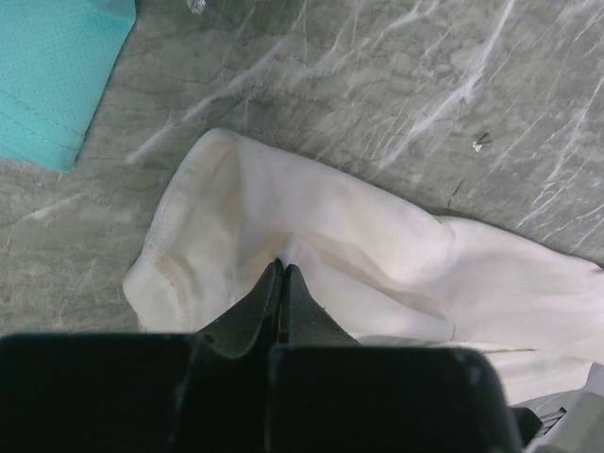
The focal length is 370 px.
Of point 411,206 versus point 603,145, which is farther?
point 603,145

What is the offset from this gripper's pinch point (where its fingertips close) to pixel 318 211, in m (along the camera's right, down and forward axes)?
(0.015, -0.027, 0.048)

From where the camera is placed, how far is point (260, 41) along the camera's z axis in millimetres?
147

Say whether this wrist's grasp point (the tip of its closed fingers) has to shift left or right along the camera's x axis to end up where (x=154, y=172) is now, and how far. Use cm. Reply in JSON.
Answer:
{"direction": "left", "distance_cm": 5.7}

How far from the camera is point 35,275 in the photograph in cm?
16.3

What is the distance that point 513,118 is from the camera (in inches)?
8.90

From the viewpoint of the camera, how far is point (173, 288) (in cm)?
18.7

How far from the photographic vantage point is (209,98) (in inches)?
5.95

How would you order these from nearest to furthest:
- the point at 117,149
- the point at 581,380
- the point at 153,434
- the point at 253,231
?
the point at 153,434
the point at 117,149
the point at 253,231
the point at 581,380

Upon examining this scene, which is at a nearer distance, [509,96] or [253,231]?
[253,231]

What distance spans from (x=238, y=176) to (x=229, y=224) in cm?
2.5

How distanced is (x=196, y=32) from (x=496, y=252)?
0.867ft

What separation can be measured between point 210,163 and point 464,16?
14.0cm

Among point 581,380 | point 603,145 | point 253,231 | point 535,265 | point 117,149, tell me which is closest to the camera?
point 117,149

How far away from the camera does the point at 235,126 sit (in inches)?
6.37

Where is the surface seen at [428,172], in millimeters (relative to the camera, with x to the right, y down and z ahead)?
(77, -34, 223)

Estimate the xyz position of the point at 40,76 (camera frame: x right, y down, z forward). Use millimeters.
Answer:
(-85, -50, 119)

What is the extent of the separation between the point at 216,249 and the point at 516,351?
39.7cm

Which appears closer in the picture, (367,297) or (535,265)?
(367,297)

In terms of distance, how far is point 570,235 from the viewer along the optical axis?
33.6 cm

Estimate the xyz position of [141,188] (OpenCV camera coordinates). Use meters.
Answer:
(-0.069, -0.018, 0.160)

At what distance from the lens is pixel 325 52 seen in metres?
0.159

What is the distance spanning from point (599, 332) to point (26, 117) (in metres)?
0.623

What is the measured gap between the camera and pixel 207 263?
0.627 ft

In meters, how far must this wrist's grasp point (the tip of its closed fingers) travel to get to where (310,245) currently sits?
0.059

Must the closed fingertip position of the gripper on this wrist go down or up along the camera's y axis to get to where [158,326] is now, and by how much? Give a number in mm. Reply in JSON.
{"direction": "down", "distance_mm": 34}
